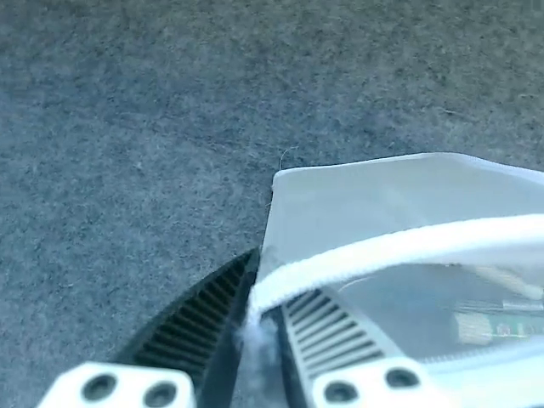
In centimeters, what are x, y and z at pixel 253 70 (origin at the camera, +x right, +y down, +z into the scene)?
(-1.4, -9.7, 27.6)

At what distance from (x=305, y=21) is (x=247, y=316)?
9.50 inches

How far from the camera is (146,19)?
280 mm

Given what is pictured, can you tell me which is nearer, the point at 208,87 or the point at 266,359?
the point at 266,359

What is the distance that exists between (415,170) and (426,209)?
0.030 metres

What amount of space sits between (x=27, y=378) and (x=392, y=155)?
0.947 feet

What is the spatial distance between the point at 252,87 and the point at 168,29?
0.075 m

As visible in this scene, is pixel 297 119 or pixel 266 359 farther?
pixel 297 119

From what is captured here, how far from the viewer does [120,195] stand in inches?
10.47

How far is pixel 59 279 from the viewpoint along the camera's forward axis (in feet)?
0.852

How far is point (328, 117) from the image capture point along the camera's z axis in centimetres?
27.2

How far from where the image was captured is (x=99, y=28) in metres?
0.279

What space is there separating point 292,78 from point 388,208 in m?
0.114

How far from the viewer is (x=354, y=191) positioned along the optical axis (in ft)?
0.830

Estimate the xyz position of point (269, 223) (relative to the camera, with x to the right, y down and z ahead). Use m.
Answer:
(-0.002, 0.013, 0.259)

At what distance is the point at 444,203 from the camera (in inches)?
9.71

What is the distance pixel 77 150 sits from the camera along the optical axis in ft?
0.882

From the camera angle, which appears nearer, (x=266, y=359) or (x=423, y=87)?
(x=266, y=359)

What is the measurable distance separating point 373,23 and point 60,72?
228mm

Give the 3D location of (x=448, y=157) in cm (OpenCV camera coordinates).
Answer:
(12.3, -3.3, 27.1)

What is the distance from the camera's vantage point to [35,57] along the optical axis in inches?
10.88
